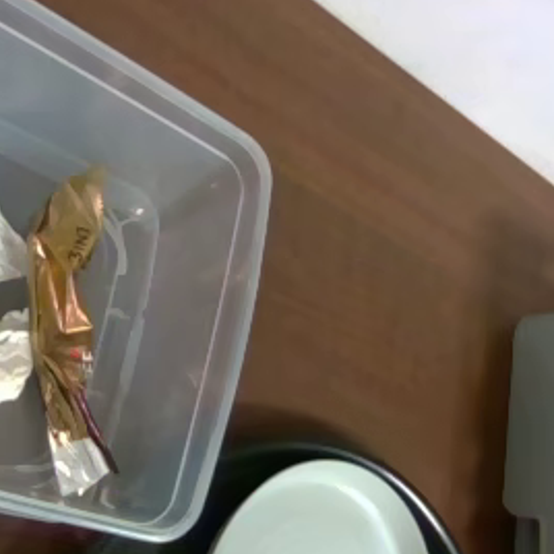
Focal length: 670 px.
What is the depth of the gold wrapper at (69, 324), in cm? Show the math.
True size ≈ 15.1 cm
Edge pixels: (64, 184), (77, 492)
Size in the image = √((77 − 64)² + (492 − 184)²) = 308 px
Depth = focal length × true size ÷ size in the image = 670 × 15.1 ÷ 308 = 32.8 cm
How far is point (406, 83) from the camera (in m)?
0.542
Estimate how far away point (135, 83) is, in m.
0.290
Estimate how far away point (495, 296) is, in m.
0.569
